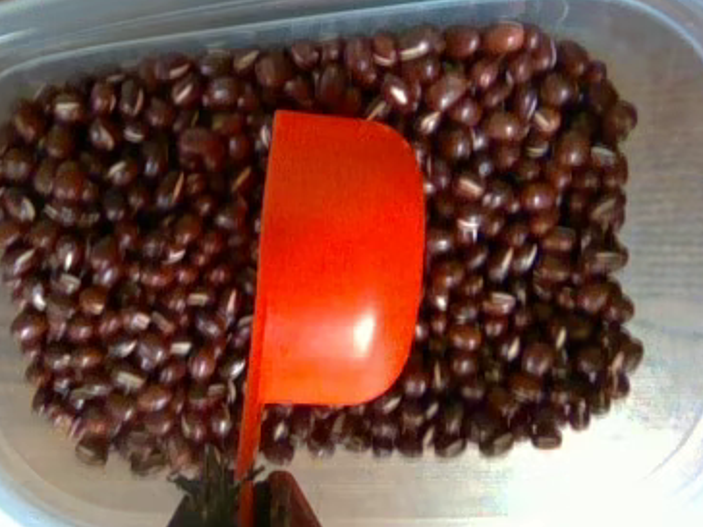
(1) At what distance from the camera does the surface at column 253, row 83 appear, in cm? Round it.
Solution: Around 13 cm.
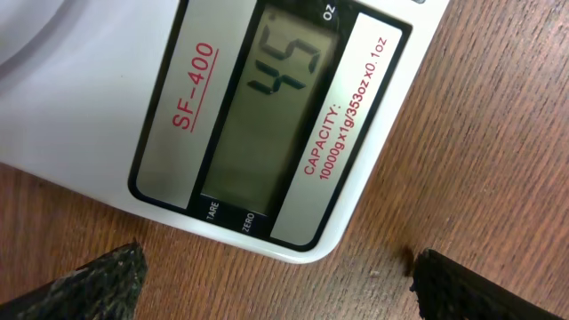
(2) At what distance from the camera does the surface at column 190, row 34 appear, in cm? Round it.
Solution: Around 7 cm.
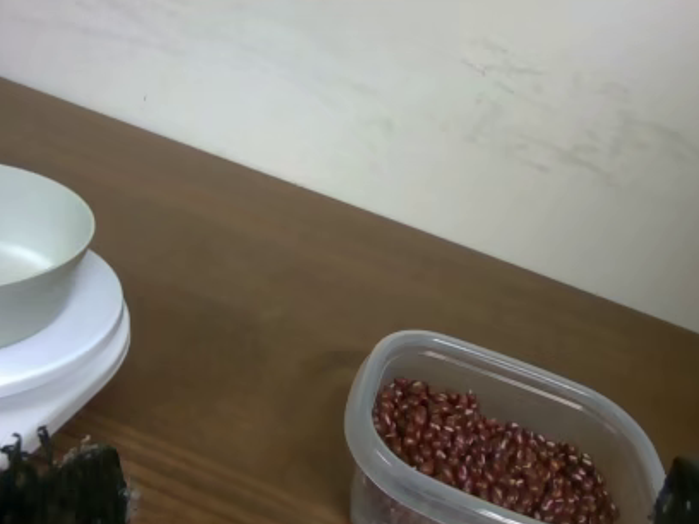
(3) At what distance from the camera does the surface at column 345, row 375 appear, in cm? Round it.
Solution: Around 38 cm.
